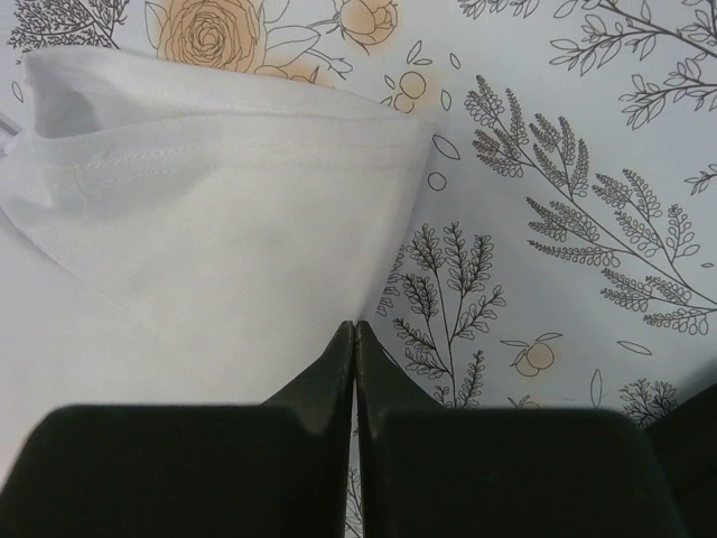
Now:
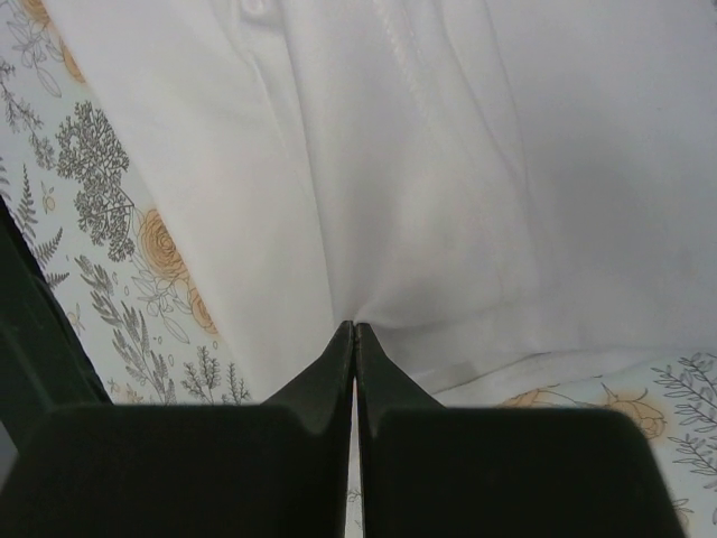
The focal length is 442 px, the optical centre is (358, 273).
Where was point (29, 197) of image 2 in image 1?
out of view
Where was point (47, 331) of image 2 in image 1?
out of view
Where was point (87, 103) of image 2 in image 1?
out of view
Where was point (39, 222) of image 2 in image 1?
out of view
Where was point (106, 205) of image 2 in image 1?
out of view
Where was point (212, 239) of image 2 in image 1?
out of view
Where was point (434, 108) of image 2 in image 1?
out of view
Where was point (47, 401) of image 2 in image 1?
out of view
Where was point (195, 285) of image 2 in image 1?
out of view
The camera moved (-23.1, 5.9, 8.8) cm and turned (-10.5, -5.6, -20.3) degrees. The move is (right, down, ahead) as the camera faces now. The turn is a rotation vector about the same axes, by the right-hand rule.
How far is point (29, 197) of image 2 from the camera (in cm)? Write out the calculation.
In image 1: out of view, so can't triangulate
Depth by eye ≈ 26.5 cm
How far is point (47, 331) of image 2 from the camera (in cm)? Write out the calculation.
In image 1: out of view, so can't triangulate
Depth by eye ≈ 29.3 cm
